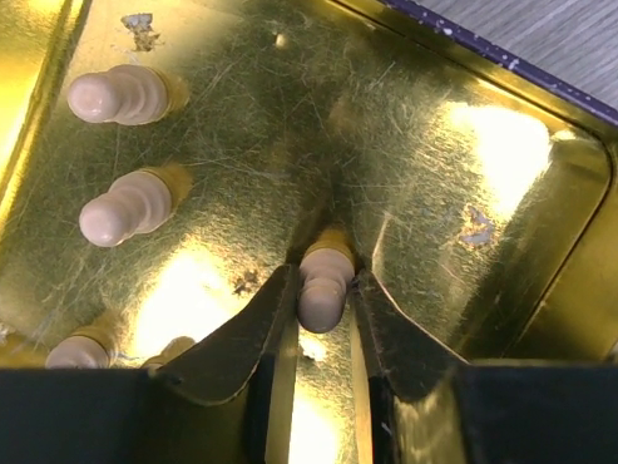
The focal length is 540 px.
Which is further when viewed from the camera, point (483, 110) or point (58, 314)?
point (58, 314)

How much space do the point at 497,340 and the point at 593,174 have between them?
0.053 meters

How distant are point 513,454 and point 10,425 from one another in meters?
0.030

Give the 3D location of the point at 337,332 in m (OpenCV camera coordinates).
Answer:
(0.009, 0.029, 0.159)

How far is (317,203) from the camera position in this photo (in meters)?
0.149

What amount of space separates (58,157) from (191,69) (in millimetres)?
46

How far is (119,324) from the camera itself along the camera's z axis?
0.165m

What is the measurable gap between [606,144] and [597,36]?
0.028 metres

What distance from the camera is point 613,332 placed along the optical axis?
0.106 metres

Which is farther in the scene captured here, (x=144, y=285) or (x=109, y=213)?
(x=144, y=285)

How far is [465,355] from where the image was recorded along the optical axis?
0.156m

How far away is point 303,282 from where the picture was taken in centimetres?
13.8

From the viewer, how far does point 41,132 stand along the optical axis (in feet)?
0.498

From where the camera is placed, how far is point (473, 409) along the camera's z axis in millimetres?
35

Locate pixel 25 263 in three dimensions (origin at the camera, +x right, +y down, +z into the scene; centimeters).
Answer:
(-8.3, 0.9, 16.3)

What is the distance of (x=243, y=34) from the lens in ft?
0.454

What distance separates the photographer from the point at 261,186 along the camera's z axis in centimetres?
14.9

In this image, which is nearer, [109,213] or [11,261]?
[109,213]

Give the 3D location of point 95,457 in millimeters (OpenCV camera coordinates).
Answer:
(-13, 13, 33)

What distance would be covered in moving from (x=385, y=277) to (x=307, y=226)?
2.6cm

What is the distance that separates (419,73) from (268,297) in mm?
68
